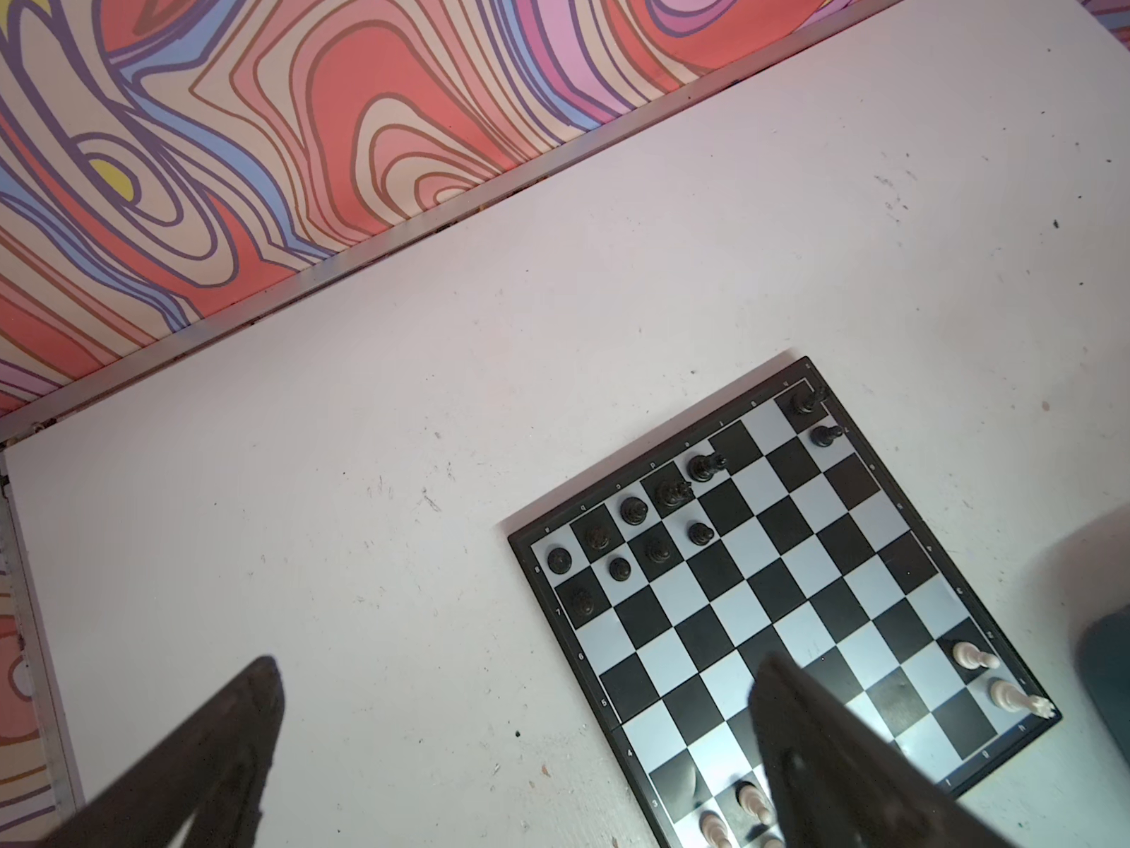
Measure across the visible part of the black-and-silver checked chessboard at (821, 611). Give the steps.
Physical size ≈ 27.7 cm
Endpoints: (610, 740), (937, 542)
Size in pixels = sqrt((937 - 610)^2 + (740 - 542)^2) = 382 px
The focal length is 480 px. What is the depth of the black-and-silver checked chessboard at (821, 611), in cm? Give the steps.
Depth = focal length * physical size / size in pixels = 480 * 27.7 / 382 = 34.8 cm
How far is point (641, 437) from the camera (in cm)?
39.2
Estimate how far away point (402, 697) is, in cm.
35.2
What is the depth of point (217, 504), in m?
0.389
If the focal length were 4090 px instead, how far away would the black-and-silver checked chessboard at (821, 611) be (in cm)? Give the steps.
Depth = focal length * physical size / size in pixels = 4090 * 27.7 / 382 = 296.6 cm
